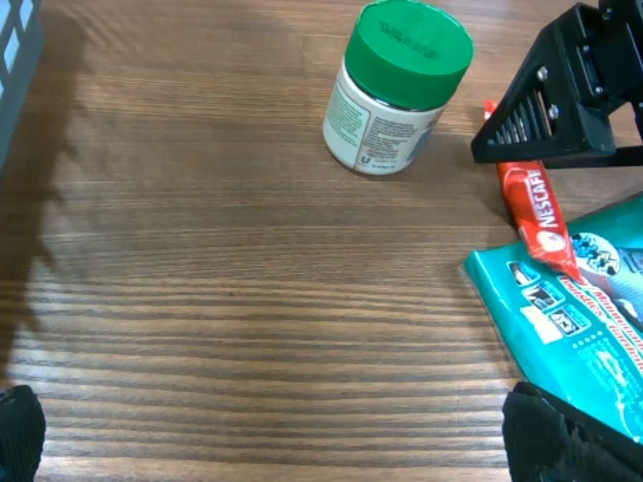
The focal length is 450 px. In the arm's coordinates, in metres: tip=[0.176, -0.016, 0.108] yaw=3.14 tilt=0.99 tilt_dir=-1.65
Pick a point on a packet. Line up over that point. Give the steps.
Packet: at (609, 334)
Where the gripper would land: (238, 461)
Offset right in the picture ≈ 0.193 m
Offset up in the picture ≈ 0.063 m
Picture right, in the arm's axes = (cos(yaw), sin(yaw)) = (cos(3.14), sin(3.14)) = (-1.000, 0.002)
Picture up, in the arm's axes = (-sin(yaw), cos(yaw)) = (-0.002, -1.000)
Move = offset right × picture right + offset up × picture up = 0.193 × (-1.000, 0.002) + 0.063 × (-0.002, -1.000) = (-0.193, -0.063) m
Target = tip + move = (0.176, -0.016) + (-0.193, -0.063) = (-0.017, -0.079) m
Length of the move = √((-0.193)² + (-0.063)²) = 0.203 m
Lined up already (within 0.02 m)? 0.203 ≥ 0.02, so no
